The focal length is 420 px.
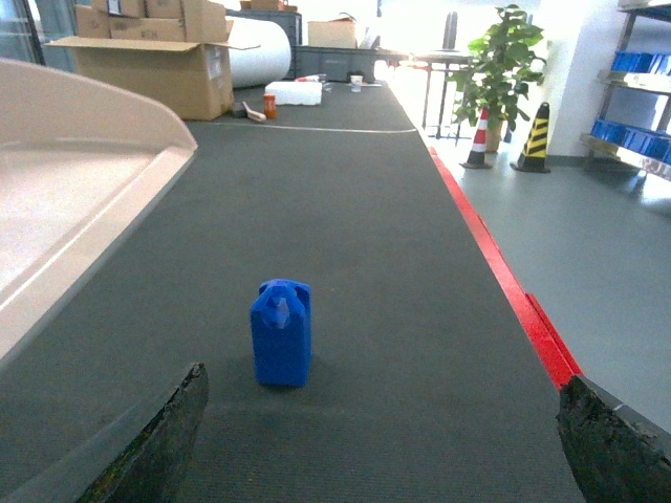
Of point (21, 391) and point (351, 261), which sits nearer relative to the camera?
point (21, 391)

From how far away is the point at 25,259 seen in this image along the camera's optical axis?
0.225 metres

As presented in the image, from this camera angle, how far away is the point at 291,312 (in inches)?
13.33

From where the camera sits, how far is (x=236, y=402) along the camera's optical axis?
0.357m

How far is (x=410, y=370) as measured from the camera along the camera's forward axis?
0.401m

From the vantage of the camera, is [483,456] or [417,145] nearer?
[483,456]

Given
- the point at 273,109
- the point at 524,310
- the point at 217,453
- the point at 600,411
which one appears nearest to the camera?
the point at 600,411

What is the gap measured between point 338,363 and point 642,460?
13.67 inches

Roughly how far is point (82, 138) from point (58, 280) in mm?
139

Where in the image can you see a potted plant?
[498,68]

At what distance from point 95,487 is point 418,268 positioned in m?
0.548

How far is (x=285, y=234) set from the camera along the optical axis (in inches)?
26.83

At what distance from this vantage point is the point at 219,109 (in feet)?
5.117

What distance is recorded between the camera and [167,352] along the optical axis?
0.414m

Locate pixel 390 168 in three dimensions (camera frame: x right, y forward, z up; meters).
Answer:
(0.115, 1.033, 0.226)

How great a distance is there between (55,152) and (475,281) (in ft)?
1.578

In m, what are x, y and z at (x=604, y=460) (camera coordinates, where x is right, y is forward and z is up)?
(0.050, 0.079, -0.039)

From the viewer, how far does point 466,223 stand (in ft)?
2.474
